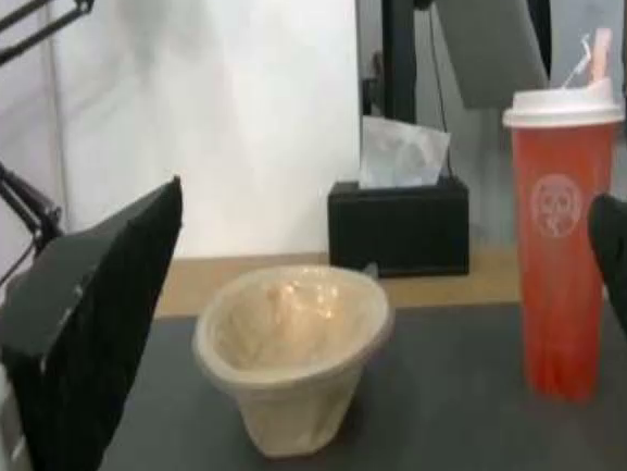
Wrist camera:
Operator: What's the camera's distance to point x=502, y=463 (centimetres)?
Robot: It's roughly 35.3cm from the lens.
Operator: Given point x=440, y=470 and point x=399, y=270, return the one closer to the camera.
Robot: Point x=440, y=470.
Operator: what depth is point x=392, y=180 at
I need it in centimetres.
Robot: Somewhere near 76.9cm.
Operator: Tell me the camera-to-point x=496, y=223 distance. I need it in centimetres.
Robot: Point x=496, y=223 sits about 295.0cm away.
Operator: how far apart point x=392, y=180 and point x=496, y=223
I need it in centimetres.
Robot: 237.0cm
